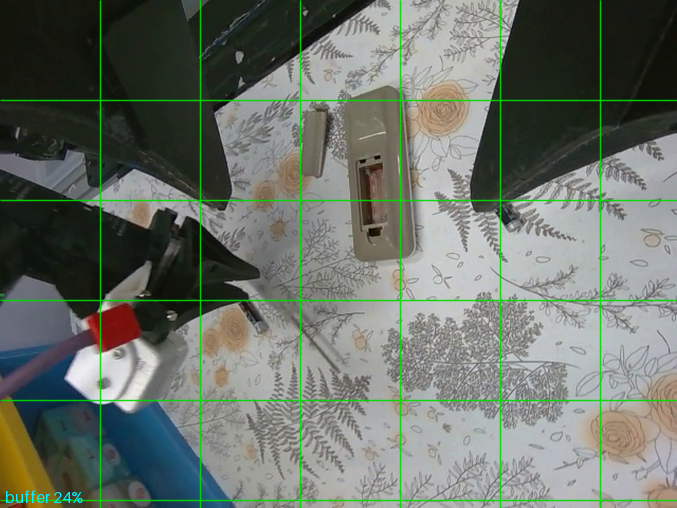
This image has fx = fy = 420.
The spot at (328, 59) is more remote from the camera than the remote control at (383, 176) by 5.5 centimetres.
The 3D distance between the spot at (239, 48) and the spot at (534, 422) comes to 43.3 centimetres.
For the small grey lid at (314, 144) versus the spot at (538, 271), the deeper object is the small grey lid at (314, 144).
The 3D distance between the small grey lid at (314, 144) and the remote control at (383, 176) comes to 8.6 centimetres.
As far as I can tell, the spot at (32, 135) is 43.9 centimetres from the camera.
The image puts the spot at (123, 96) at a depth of 7.9 centimetres.
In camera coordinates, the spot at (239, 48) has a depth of 43.3 centimetres.
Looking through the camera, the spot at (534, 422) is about 26.5 centimetres away.
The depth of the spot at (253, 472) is 40.7 centimetres.
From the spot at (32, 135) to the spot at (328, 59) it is 33.3 centimetres.
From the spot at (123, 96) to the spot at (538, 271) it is 25.4 centimetres.
